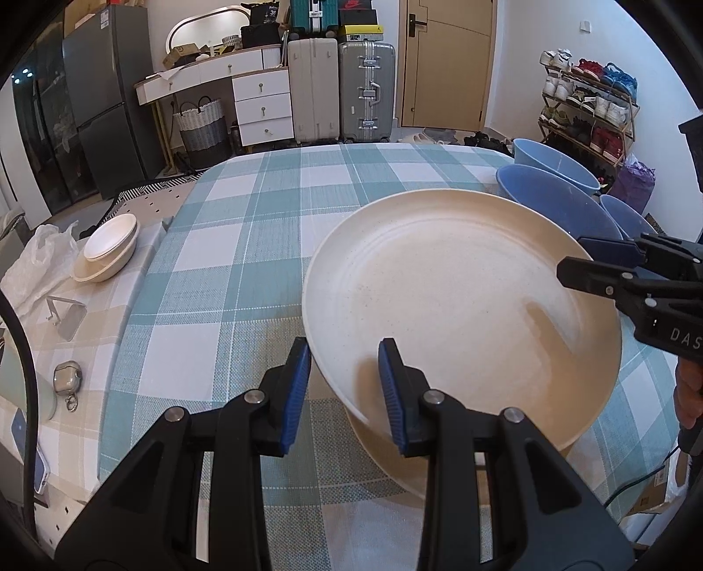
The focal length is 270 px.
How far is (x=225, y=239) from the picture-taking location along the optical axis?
364mm

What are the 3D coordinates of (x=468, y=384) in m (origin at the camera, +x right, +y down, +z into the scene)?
(0.086, 0.074, 0.161)

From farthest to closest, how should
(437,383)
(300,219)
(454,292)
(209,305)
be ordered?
(300,219) > (209,305) > (454,292) > (437,383)

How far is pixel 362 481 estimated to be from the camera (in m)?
0.16

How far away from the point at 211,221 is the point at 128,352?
249 millimetres

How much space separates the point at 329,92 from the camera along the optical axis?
1726 mm

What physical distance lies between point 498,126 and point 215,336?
3.57m

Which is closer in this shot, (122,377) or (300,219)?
(122,377)

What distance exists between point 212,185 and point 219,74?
1.76 meters

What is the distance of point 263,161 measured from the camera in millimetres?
556

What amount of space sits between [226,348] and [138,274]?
40.5cm

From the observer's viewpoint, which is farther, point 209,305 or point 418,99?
point 418,99

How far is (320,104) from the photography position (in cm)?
179.6

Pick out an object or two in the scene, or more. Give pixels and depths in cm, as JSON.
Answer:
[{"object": "cream plate", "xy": [462, 308], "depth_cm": 19.9}, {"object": "checked tablecloth", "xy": [229, 246], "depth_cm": 35.2}]

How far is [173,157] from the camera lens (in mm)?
2065

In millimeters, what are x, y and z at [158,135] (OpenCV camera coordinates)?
(-1750, -1337, 1839)

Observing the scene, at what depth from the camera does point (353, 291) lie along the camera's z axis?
0.19 meters

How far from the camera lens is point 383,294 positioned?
0.646ft
